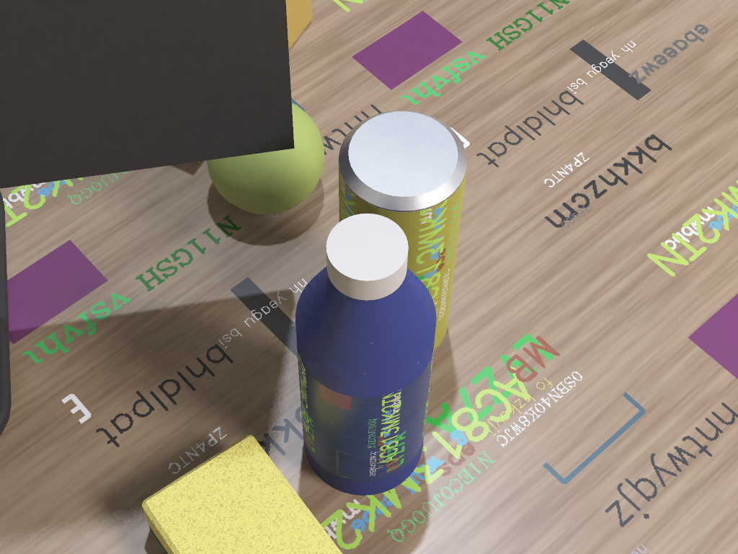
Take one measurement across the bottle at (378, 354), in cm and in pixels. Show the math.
Physical size ≈ 5.4 cm
Endpoints: (298, 354), (432, 354)
Size in the image = 432 − 298 = 134 px
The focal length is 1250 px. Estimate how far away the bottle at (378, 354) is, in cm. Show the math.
Depth = focal length × physical size / size in the image = 1250 × 5.4 / 134 = 50.4 cm
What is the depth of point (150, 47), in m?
0.498
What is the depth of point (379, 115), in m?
0.525
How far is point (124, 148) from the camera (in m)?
0.544
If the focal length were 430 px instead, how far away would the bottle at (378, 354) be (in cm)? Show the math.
Depth = focal length × physical size / size in the image = 430 × 5.4 / 134 = 17.3 cm
